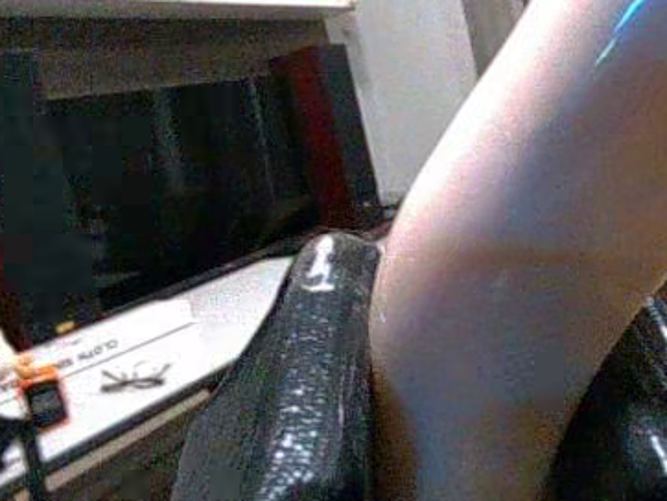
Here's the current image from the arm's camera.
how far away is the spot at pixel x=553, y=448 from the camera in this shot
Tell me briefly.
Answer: Its depth is about 6.8 centimeters.
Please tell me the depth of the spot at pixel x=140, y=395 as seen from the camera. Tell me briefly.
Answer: About 116.4 centimeters.
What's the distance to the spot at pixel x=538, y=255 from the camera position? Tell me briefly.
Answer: Roughly 5.9 centimeters from the viewpoint.
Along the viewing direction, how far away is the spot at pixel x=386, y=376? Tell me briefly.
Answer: 6.9 centimeters, roughly.
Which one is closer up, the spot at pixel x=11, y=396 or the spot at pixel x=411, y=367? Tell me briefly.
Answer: It's the spot at pixel x=411, y=367.
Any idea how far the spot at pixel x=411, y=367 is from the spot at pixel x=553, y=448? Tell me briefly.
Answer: My estimate is 1.5 centimeters.
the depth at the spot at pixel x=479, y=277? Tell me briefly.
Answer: It's 6.1 centimeters away.
